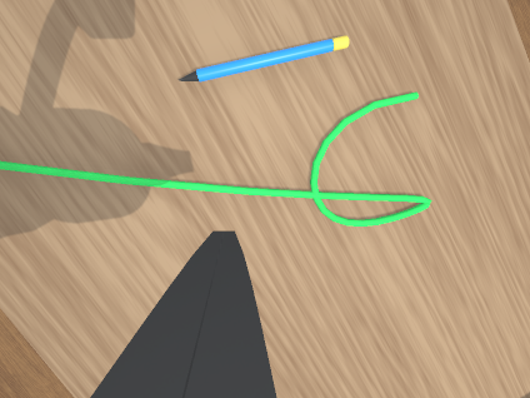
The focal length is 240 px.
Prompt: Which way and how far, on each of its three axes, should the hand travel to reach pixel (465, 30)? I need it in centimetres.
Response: Right by 19.7 cm; up by 9.8 cm; forward by 16.1 cm.

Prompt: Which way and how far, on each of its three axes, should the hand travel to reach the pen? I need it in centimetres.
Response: Right by 2.1 cm; up by 7.6 cm; forward by 12.0 cm.

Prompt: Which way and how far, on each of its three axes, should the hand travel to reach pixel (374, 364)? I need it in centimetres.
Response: Right by 12.9 cm; down by 19.6 cm; forward by 3.7 cm.

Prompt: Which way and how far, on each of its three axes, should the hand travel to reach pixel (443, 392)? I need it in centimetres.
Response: Right by 20.8 cm; down by 23.6 cm; forward by 3.1 cm.

